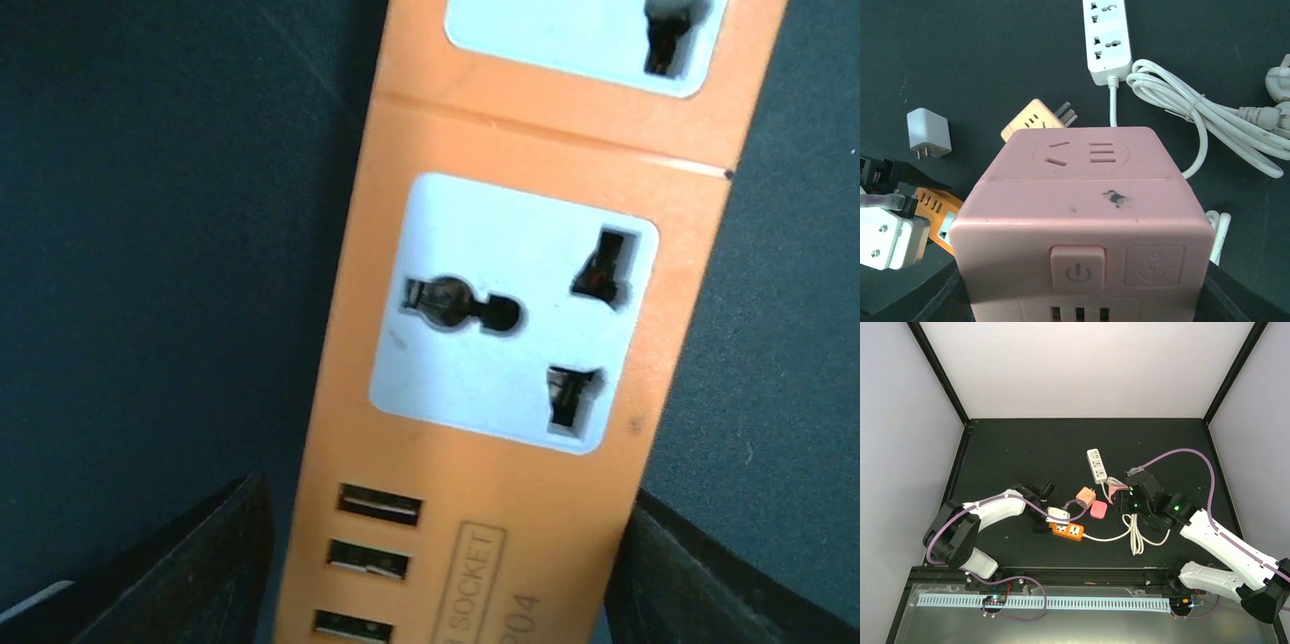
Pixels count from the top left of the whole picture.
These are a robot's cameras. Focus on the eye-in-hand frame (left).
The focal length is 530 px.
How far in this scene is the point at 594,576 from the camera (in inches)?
3.12

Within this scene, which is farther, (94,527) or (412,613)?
(94,527)

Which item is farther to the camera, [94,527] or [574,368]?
[94,527]

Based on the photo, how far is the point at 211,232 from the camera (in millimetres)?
103

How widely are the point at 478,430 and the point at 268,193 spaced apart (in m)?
0.061

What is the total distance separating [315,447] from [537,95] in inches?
2.28

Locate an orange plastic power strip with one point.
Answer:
[537,139]

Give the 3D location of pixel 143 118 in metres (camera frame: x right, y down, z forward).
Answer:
(-0.055, -0.040, 0.100)

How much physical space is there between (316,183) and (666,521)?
0.271ft

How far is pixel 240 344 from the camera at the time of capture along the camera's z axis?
0.351 feet

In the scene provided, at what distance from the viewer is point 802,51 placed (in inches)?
3.66

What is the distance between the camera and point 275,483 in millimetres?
112

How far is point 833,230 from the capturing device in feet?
0.322

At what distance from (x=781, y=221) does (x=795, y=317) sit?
0.061 feet

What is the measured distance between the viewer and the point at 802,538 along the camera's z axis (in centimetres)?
10.9

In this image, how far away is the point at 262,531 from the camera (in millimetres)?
82

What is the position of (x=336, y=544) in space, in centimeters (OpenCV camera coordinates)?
(-1.5, 3.4, 8.1)
